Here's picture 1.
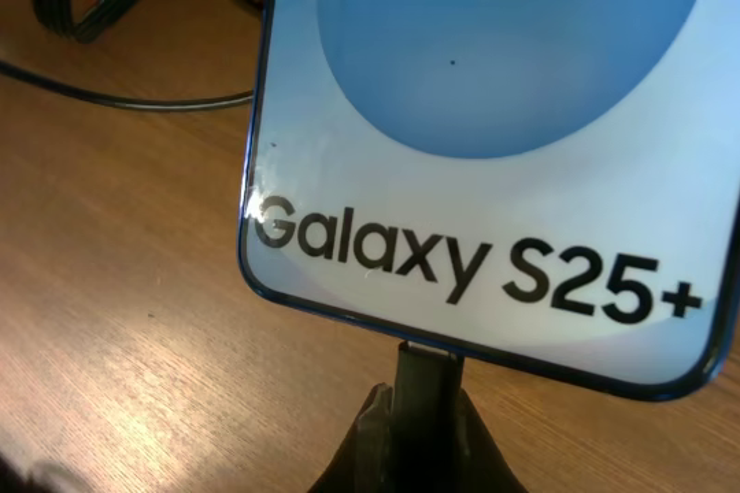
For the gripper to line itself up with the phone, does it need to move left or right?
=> right
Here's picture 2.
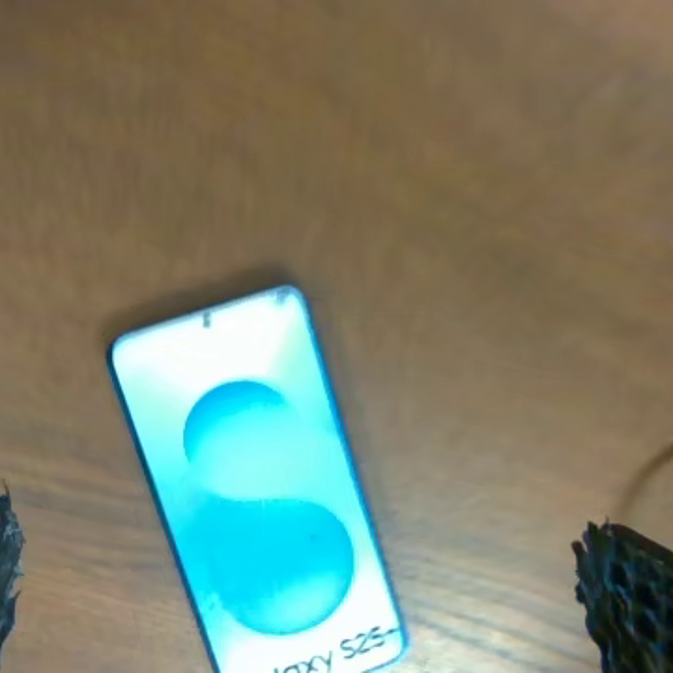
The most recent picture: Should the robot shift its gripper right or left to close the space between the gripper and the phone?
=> left
